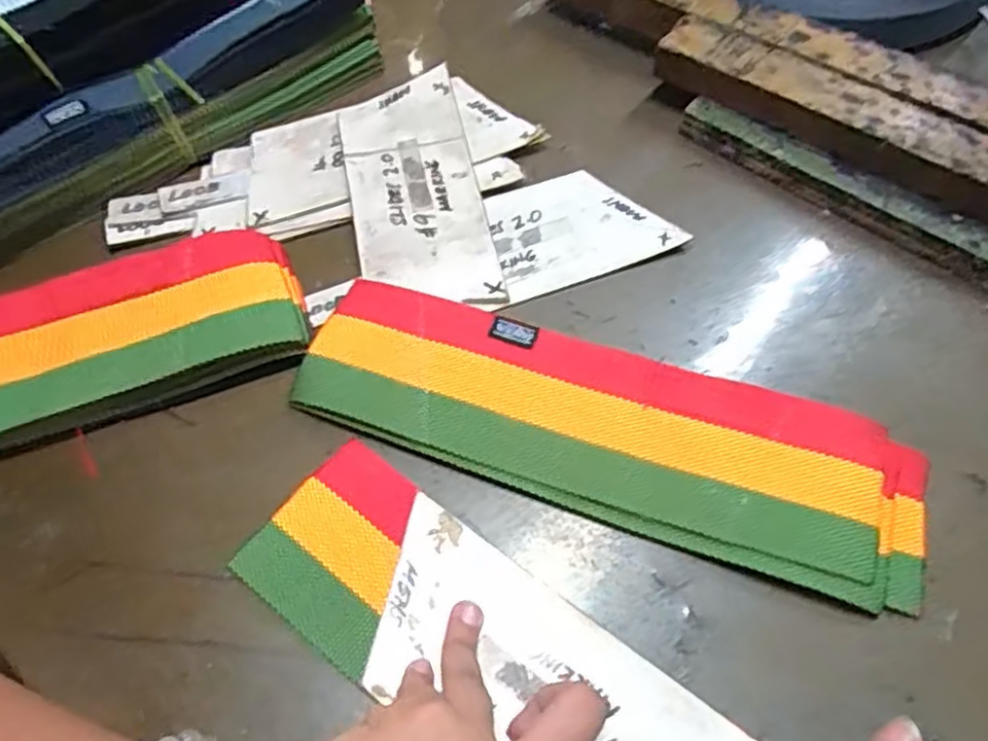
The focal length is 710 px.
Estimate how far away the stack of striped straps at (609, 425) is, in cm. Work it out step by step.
Endpoints: (315, 335), (927, 539)
Real size ≈ 31.0 cm
Size in the image = √((927 − 315)² + (539 − 335)²) = 645 px
Depth = focal length × real size ÷ size in the image = 710 × 31.0 ÷ 645 = 34.1 cm
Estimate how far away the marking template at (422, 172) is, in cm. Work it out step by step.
Endpoints: (430, 69), (493, 309)
Real size ≈ 14.6 cm
Size in the image = √((493 − 430)² + (309 − 69)²) = 248 px
Depth = focal length × real size ÷ size in the image = 710 × 14.6 ÷ 248 = 41.8 cm
